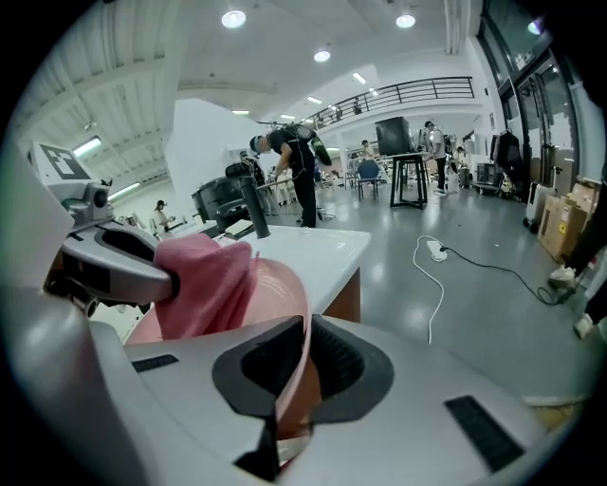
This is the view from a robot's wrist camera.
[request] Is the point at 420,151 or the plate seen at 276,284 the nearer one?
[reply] plate seen at 276,284
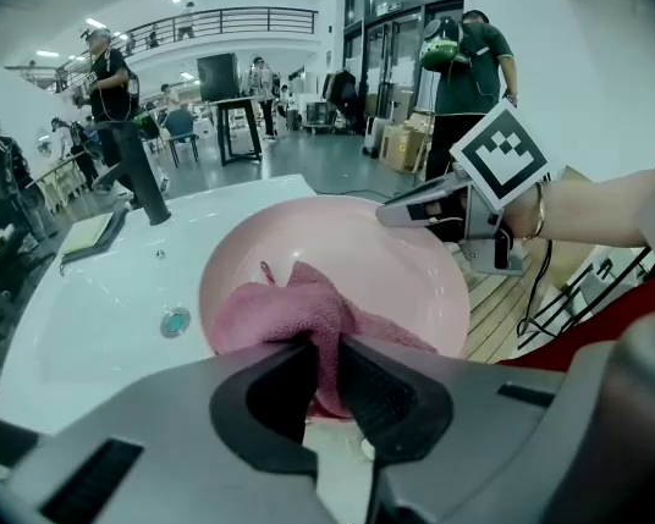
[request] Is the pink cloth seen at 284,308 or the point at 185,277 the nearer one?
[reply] pink cloth seen at 284,308
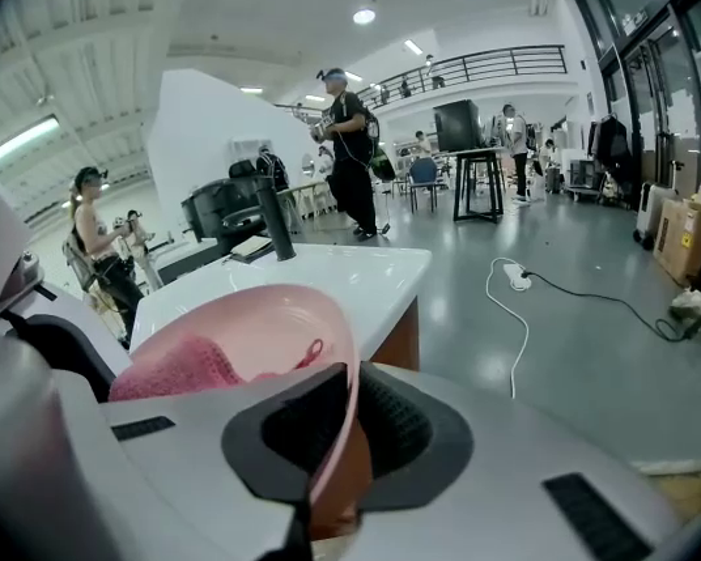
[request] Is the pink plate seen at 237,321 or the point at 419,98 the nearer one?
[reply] pink plate seen at 237,321
